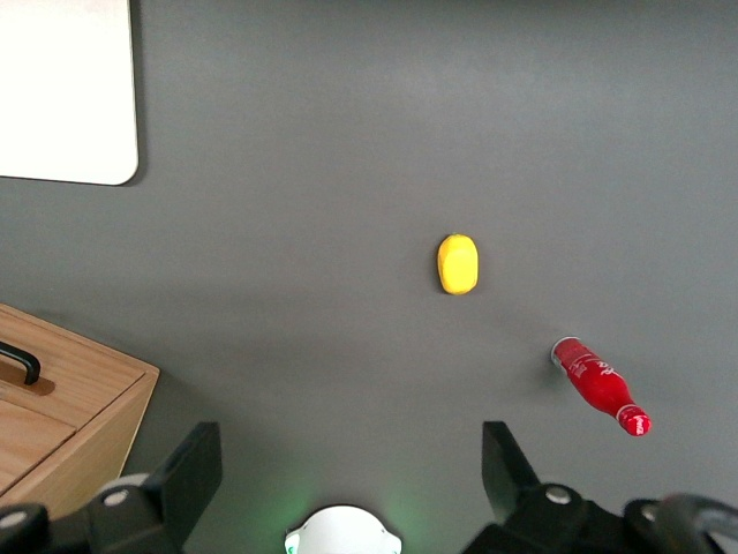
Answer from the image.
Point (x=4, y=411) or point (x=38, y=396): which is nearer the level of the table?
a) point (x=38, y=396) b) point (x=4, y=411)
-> a
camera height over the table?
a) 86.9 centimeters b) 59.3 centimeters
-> b
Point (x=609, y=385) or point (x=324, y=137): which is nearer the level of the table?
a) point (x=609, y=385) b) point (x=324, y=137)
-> b
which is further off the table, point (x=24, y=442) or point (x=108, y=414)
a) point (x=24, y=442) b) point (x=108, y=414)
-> a
